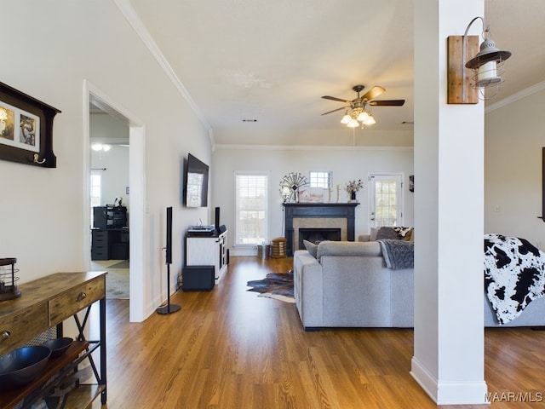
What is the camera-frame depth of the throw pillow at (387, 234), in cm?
494.5
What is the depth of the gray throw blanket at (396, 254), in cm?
279.5
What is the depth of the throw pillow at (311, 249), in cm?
315.4
